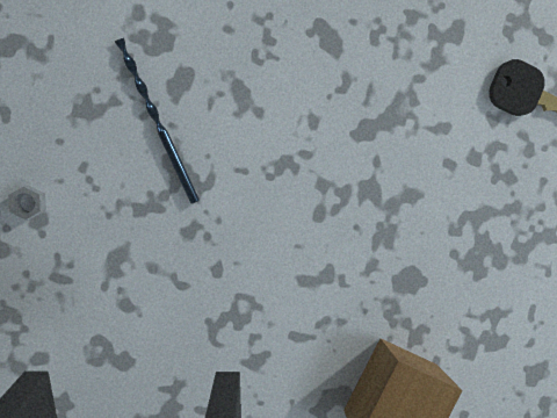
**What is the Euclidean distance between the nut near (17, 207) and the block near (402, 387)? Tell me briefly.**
Roughly 14 centimeters.

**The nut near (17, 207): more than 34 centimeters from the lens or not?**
no

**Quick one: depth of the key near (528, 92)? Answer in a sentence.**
That's 17 centimeters.

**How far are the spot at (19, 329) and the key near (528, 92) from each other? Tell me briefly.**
Roughly 20 centimeters in a straight line.

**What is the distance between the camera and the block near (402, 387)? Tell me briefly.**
About 16 centimeters from the camera.

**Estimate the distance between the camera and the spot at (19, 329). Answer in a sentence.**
It's 17 centimeters away.

